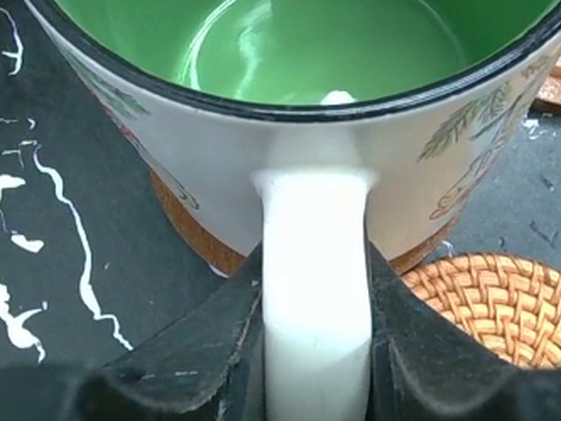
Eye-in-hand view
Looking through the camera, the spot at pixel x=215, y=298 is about 10.8 cm away.
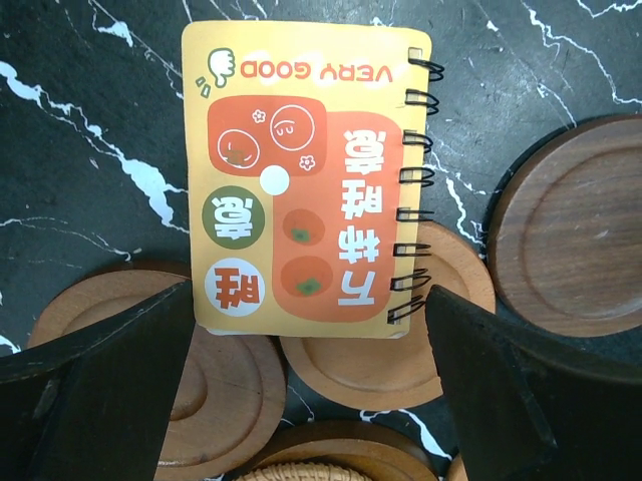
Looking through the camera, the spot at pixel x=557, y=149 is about 13.7 cm away.
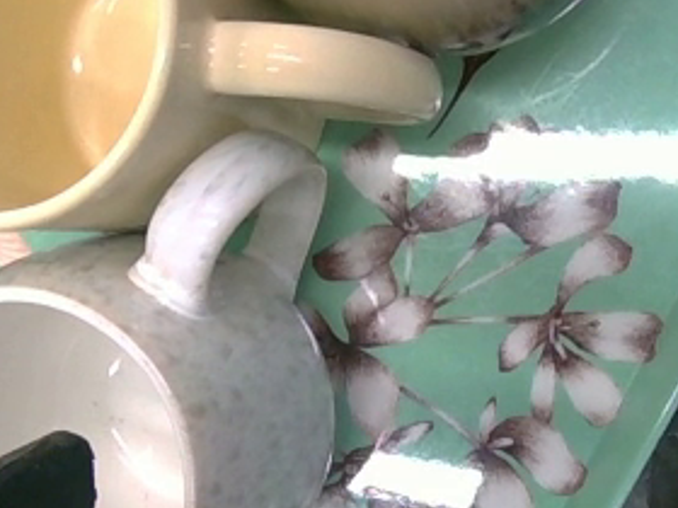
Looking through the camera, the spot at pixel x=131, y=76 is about 27.1 cm away.
